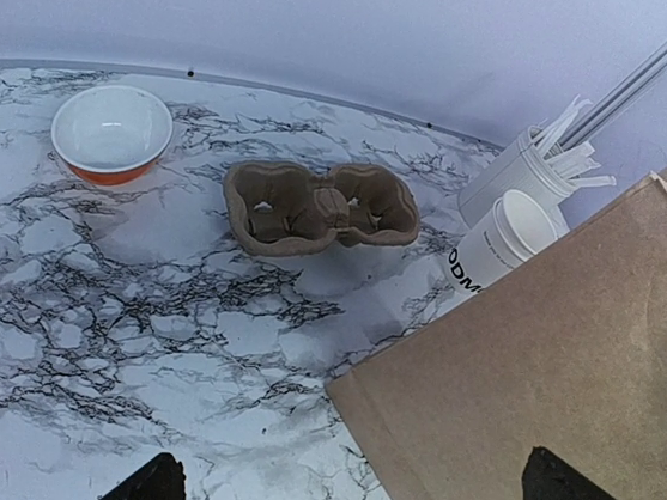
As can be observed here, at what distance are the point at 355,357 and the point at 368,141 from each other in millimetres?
314

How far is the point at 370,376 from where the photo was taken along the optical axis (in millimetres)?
282

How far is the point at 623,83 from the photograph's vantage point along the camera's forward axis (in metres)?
0.631

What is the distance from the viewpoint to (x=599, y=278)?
0.135 metres

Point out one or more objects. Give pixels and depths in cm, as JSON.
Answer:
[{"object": "tabletop", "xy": [137, 333], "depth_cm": 30.2}]

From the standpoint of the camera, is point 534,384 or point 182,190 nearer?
point 534,384

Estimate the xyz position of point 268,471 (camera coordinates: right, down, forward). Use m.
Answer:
(-0.053, 0.178, 0.289)

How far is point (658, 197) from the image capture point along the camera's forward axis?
0.369 ft

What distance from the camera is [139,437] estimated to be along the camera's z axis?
0.855 ft

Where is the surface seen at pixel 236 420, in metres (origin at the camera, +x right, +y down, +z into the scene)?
(-0.079, 0.137, 0.300)

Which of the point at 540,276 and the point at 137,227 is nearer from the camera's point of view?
the point at 540,276

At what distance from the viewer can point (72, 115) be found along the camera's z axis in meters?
0.321

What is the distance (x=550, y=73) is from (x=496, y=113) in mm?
131

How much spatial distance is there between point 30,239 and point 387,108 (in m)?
0.555

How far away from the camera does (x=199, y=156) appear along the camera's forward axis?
16.51 inches

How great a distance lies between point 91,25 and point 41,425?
0.453 meters

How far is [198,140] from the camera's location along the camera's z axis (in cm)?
42.9

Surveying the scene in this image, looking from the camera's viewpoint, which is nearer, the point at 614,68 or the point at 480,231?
the point at 480,231
